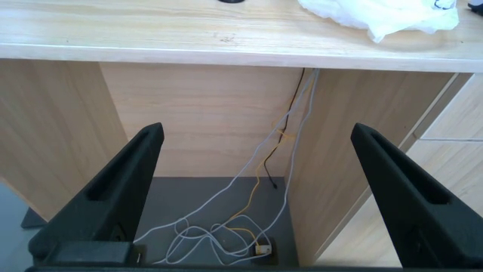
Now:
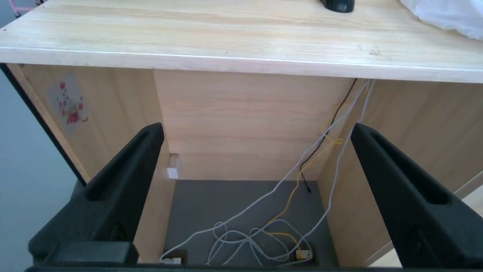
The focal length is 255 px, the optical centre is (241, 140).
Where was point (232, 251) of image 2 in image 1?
[191, 247]
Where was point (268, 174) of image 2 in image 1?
[233, 170]
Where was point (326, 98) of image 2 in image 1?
[276, 93]
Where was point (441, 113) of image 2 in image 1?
[363, 104]
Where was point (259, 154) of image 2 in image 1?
[221, 150]
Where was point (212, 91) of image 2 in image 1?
[161, 87]
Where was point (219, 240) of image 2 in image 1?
[180, 236]
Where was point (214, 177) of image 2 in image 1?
[180, 174]
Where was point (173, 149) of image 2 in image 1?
hidden
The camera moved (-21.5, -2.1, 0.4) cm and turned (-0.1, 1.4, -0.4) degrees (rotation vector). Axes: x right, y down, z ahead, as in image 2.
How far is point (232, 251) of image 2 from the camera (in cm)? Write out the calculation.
Same point in image 1: (191, 247)
Lens distortion: small
Without the rotation = (191, 247) rotated by (0.1, -1.4, 0.4) degrees = (184, 247)
Parallax in x = 184 − 232 = -48 px
Pixels from centre = 184 − 241 = -57 px
Depth = (focal length × move right − pixels from centre × move ahead) / parallax = (255 × (-21.5) − (-57) × 0.4) / (-48) = (-5482.5 − (-22.8)) / (-48) = -5459.7 / (-48) = 113.7 cm
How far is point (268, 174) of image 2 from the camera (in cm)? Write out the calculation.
Same point in image 1: (233, 170)
Lens distortion: small
Without the rotation = (233, 170) rotated by (0.1, -1.4, 0.4) degrees = (227, 170)
Parallax in x = 227 − 268 = -41 px
Pixels from centre = 227 − 241 = -14 px
Depth = (focal length × move right − pixels from centre × move ahead) / parallax = (255 × (-21.5) − (-14) × 0.4) / (-41) = (-5482.5 − (-5.6)) / (-41) = -5476.9 / (-41) = 133.6 cm
